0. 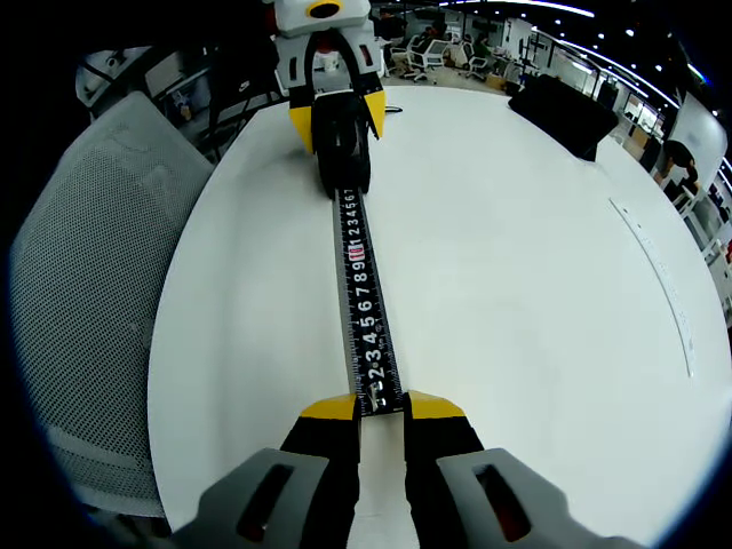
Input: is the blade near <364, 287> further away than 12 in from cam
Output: no
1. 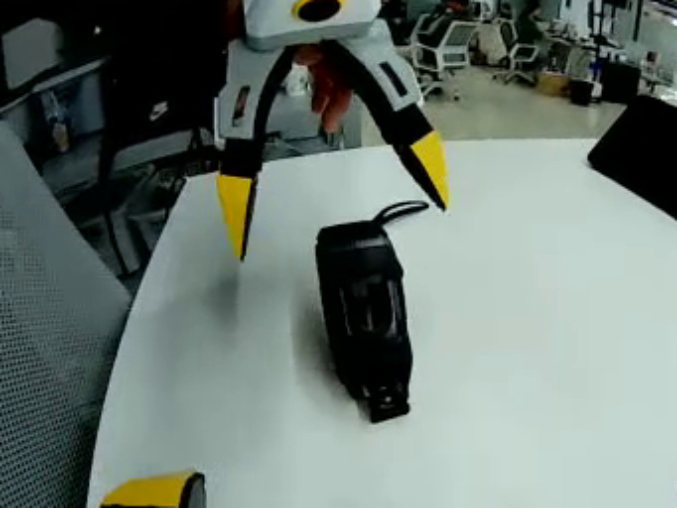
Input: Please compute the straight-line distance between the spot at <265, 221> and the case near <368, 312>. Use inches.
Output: 9.8 in
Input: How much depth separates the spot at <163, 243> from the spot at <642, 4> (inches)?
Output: 139.9 in
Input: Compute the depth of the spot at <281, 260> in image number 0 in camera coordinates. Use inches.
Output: 7.1 in
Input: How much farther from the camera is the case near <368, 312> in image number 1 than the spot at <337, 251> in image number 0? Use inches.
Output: 2.1 in
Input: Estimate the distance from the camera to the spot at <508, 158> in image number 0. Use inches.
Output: 10.0 in
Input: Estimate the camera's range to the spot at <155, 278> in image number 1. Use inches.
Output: 14.8 in
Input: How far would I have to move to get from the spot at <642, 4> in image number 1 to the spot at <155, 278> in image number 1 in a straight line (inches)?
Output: 260.7 in
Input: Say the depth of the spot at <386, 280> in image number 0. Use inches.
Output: 6.5 in
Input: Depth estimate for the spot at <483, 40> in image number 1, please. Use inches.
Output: 170.5 in
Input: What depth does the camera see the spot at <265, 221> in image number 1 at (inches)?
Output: 17.5 in
